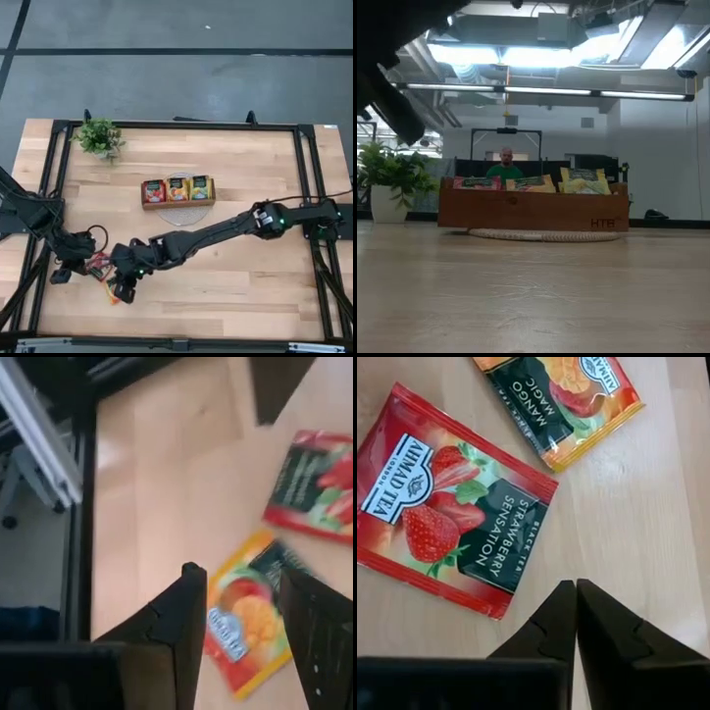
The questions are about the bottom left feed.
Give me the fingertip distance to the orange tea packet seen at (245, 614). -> 8 cm
